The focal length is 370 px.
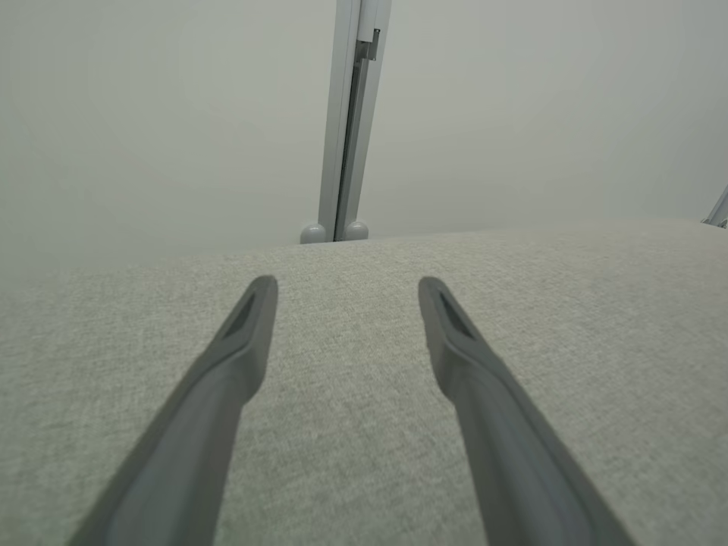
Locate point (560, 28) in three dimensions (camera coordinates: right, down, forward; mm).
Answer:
(287, -356, 520)

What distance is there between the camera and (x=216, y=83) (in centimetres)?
39.8

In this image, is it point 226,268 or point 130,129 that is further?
point 130,129

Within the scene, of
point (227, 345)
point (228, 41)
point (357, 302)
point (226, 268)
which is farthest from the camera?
point (228, 41)

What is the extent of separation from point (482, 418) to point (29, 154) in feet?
1.632

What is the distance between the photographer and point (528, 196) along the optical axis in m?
0.680

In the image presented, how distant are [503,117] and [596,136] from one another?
228mm

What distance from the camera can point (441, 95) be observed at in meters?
0.508

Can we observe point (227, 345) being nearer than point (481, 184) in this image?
Yes

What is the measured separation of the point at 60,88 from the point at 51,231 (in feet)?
0.531

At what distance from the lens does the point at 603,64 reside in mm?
582

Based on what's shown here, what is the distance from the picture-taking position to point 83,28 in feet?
1.078

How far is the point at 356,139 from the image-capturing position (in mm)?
504

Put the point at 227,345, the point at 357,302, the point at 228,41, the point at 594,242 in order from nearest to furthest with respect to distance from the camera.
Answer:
1. the point at 227,345
2. the point at 357,302
3. the point at 594,242
4. the point at 228,41

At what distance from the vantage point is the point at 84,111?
0.364 meters

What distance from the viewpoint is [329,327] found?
0.586ft

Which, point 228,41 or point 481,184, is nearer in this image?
point 228,41

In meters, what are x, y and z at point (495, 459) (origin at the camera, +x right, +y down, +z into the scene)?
(0.022, 0.031, 0.062)

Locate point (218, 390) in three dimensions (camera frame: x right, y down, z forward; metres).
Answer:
(-0.028, 0.022, 0.070)

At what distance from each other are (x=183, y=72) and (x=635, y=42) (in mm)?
688

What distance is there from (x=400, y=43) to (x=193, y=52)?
24.3cm

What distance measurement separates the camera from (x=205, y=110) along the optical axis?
0.408 meters

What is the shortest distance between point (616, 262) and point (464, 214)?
14.57 inches
